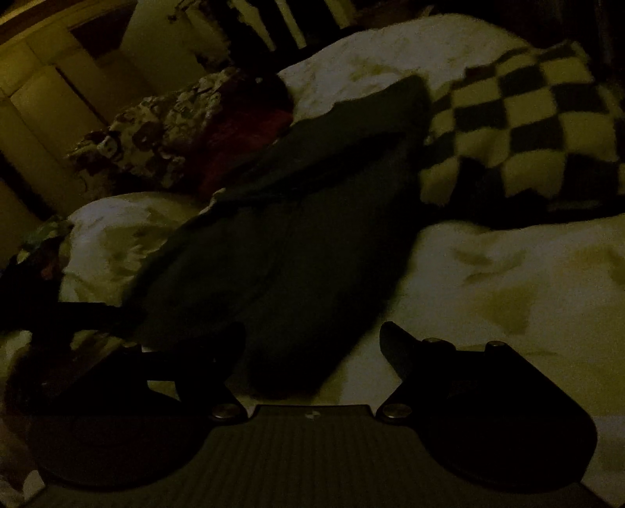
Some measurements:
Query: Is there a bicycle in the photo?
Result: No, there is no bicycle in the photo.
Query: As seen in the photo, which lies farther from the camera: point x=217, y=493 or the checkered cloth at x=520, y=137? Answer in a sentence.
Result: Between the checkered cloth at x=520, y=137 and point x=217, y=493, the one that lies farther from the camera is the checkered cloth at x=520, y=137.
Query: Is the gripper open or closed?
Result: The gripper is open, with a wide gap between its two fingers.
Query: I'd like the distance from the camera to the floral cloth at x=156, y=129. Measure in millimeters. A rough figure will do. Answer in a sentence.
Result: The floral cloth at x=156, y=129 lies at roughly 555 mm from the camera.
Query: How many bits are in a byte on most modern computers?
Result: Eight bits
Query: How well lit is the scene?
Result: The scene is very dim, with much of it in deep shadow.
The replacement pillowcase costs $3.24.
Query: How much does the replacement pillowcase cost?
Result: $3.24
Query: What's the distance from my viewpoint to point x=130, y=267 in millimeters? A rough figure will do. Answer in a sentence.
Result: The photo places point x=130, y=267 at a depth of 401 mm.
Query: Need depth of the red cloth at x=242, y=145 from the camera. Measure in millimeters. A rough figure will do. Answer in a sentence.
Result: From the viewpoint of this photo, the red cloth at x=242, y=145 is 635 mm away.
